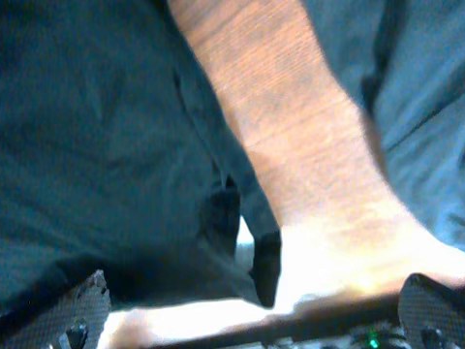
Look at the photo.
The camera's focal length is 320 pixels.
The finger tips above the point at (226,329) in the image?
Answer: yes
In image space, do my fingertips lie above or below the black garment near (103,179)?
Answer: below
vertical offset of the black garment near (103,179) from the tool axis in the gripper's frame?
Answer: 3.5 cm down
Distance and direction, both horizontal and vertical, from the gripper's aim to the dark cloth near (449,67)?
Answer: 9.8 cm right, 5.5 cm up
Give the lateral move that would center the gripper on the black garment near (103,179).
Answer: 11.9 cm left
